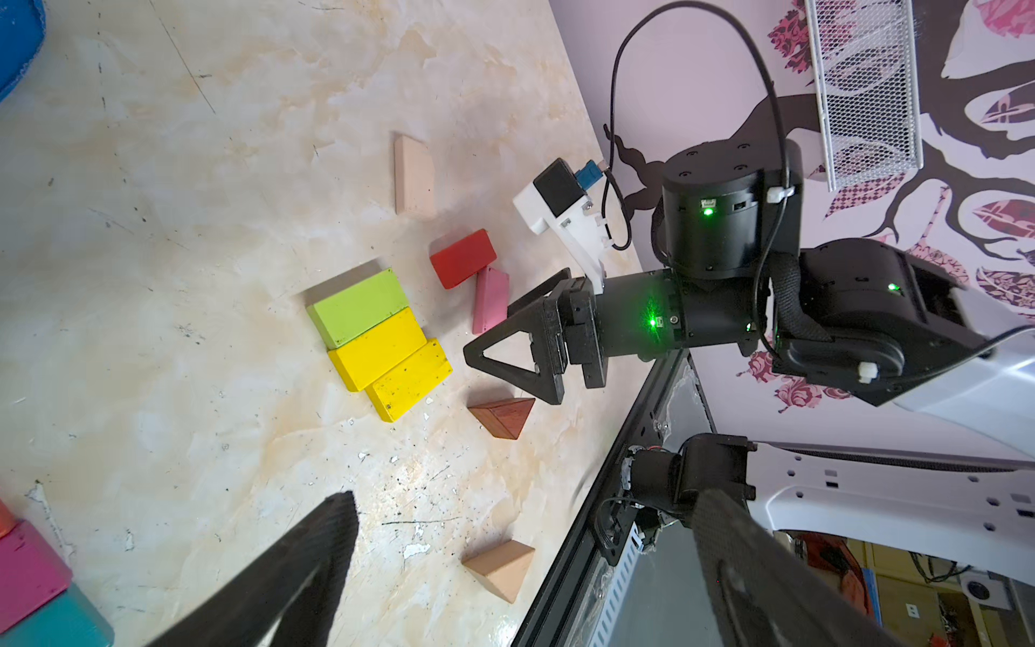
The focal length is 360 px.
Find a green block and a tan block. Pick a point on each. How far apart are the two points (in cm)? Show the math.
Green block: pixel (361, 306), depth ≈ 24.3 cm
Tan block: pixel (501, 564), depth ≈ 28.6 cm
Gap in the image plane ≈ 21.2 cm
Depth gap = 28.6 − 24.3 = 4.3 cm
Distance = √(gap in the image plane² + depth gap²) = √(21.2² + 4.3²) = 21.6 cm
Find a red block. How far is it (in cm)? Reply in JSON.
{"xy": [469, 254], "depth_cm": 32.4}
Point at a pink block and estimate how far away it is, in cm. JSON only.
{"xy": [494, 281], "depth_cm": 34.0}
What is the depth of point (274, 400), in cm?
21.2
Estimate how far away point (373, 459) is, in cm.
24.9
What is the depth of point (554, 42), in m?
0.511
